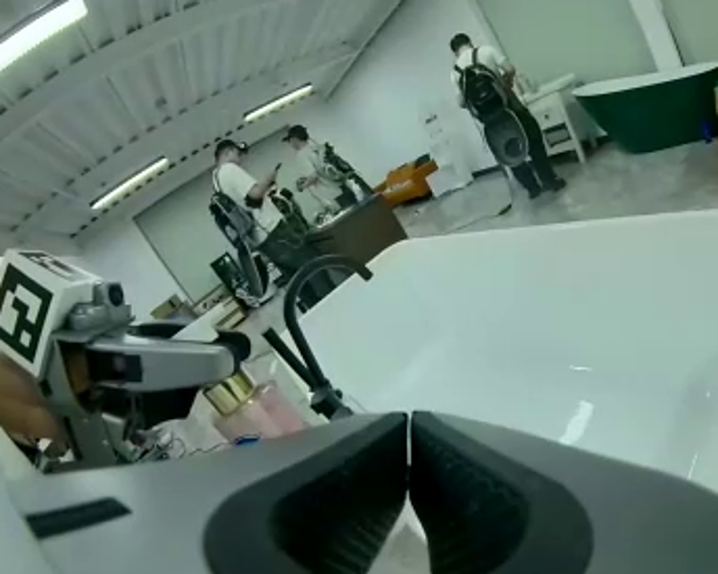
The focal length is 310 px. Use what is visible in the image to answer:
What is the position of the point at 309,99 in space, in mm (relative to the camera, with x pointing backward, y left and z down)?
(-5119, 965, -3309)

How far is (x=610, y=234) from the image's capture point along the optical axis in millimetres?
591

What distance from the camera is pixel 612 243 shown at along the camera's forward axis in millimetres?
594

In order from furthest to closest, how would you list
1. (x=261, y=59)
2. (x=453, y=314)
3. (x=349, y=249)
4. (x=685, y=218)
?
1. (x=261, y=59)
2. (x=349, y=249)
3. (x=453, y=314)
4. (x=685, y=218)

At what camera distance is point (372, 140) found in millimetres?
5636

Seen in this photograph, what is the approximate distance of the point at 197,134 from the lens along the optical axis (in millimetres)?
4281

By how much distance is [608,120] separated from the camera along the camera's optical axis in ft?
6.20

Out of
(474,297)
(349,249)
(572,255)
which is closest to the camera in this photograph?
(572,255)

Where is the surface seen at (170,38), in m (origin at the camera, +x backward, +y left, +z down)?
(-1.990, 1.616, -1.935)

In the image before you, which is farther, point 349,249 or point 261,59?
point 261,59

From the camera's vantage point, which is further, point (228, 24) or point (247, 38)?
point (247, 38)

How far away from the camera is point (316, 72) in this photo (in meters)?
4.46

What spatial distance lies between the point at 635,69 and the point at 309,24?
12.346ft

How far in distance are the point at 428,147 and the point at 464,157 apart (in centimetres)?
57.7

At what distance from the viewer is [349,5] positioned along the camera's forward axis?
10.448ft

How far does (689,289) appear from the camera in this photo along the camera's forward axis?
0.46 metres

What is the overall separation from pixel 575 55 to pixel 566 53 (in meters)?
0.10

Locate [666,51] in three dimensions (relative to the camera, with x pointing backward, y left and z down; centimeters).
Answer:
(-147.7, -256.8, -203.9)

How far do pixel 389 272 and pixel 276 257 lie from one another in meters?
1.26

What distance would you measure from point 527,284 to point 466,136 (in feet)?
12.72

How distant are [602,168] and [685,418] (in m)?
2.48

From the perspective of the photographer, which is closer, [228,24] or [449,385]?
[449,385]

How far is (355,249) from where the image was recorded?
2.09 metres
